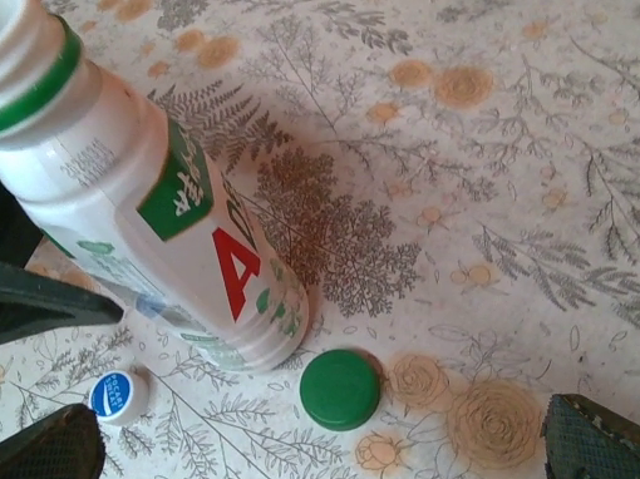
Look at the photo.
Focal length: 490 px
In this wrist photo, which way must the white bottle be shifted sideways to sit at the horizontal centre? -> right
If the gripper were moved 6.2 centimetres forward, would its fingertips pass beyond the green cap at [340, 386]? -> no
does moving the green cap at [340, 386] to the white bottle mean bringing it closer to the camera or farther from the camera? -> closer
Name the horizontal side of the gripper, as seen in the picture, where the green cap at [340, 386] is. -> right
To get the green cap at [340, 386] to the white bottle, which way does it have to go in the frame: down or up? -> up
